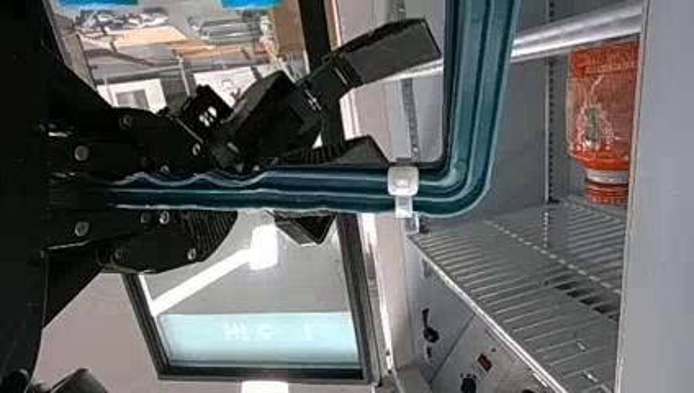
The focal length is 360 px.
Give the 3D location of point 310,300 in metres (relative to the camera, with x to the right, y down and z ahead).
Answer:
(-0.081, 0.231, 0.775)

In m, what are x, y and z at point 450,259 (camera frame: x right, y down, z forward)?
(0.161, 0.100, 0.550)

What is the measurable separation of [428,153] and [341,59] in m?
0.416

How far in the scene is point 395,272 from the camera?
0.673m

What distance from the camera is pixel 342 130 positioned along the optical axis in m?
0.624

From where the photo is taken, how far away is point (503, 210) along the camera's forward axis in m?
0.694

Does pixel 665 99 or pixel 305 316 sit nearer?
pixel 665 99

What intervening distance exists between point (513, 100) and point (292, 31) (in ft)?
1.390

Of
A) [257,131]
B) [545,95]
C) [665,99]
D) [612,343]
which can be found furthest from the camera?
[545,95]

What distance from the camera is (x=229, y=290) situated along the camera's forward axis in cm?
79.0

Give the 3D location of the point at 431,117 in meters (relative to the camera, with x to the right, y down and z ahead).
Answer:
(0.146, -0.136, 0.615)

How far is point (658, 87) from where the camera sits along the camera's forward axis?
0.128m

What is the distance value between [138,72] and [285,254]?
0.470m

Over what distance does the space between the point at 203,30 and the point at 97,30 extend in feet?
0.705

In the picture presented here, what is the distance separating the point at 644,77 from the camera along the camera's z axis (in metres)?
0.132

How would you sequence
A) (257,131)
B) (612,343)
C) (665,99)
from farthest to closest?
(612,343) > (257,131) > (665,99)

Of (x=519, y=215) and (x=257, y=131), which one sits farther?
(x=519, y=215)

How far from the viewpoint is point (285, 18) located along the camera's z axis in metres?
0.643

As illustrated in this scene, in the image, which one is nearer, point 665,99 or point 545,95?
point 665,99

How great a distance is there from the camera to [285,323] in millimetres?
798

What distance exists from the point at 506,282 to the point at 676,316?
13.44 inches

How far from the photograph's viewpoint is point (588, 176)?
295mm

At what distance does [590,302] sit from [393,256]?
12.85 inches
